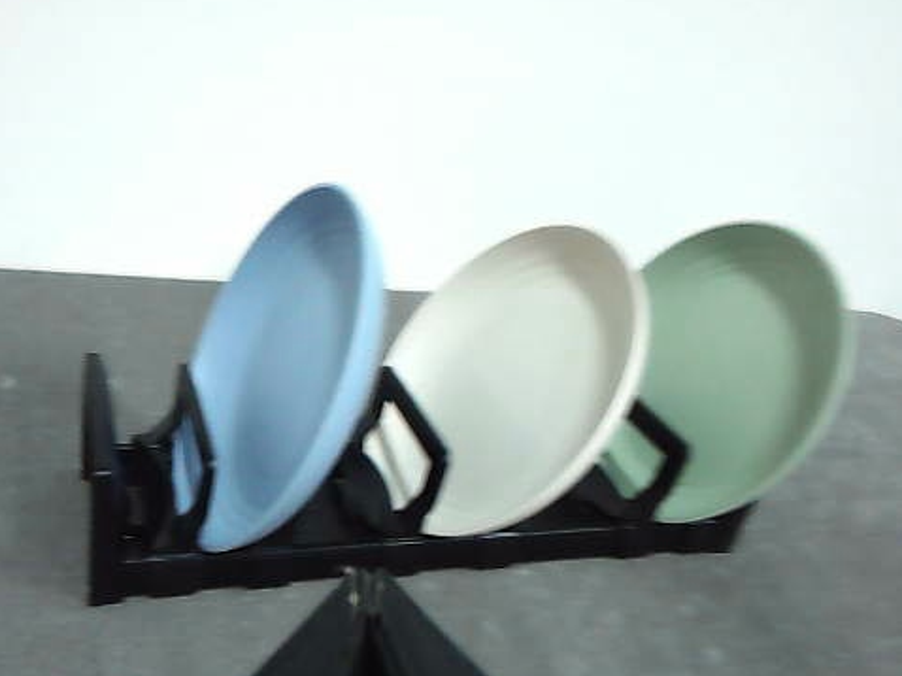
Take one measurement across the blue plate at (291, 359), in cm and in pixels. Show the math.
Actual span ≈ 18.8 cm
Opposite edges: (201, 551), (357, 205)
Span in the image = √((357 - 201)² + (551 - 205)²) = 380 px
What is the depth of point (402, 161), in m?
0.789
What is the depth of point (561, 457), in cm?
45.0
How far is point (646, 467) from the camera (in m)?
0.580
